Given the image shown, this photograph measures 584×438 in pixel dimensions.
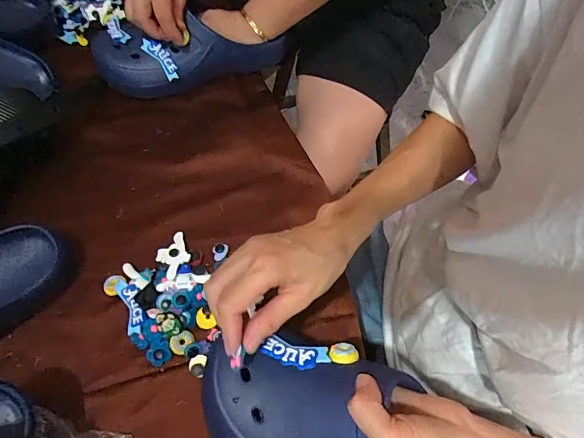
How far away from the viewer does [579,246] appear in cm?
20.8

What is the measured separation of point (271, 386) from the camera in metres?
0.319

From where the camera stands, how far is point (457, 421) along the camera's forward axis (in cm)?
27.2

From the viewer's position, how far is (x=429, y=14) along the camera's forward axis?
2.207 ft

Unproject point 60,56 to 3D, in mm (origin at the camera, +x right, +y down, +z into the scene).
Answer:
(-366, -257, 626)

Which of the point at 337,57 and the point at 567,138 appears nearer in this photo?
the point at 567,138

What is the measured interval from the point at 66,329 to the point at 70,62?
0.425 m

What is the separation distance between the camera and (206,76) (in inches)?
22.57

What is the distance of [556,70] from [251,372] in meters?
0.307

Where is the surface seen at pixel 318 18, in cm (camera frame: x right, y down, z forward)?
(3.9, -29.4, 58.0)

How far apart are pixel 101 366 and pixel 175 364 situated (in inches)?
3.08

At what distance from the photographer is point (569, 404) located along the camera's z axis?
225mm

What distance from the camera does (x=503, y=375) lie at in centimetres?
28.6

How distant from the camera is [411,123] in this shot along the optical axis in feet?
4.730

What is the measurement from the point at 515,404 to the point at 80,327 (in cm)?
41.1

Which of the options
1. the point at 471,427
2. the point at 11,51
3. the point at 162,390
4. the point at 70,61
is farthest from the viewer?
the point at 70,61

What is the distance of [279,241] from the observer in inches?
12.25

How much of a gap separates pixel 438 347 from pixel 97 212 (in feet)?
1.381

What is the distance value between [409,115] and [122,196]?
46.40 inches

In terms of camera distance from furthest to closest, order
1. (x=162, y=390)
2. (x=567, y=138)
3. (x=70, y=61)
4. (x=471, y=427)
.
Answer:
(x=70, y=61)
(x=162, y=390)
(x=471, y=427)
(x=567, y=138)

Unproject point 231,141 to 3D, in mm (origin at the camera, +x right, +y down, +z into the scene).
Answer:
(-80, -103, 527)

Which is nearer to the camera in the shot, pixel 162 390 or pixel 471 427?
pixel 471 427
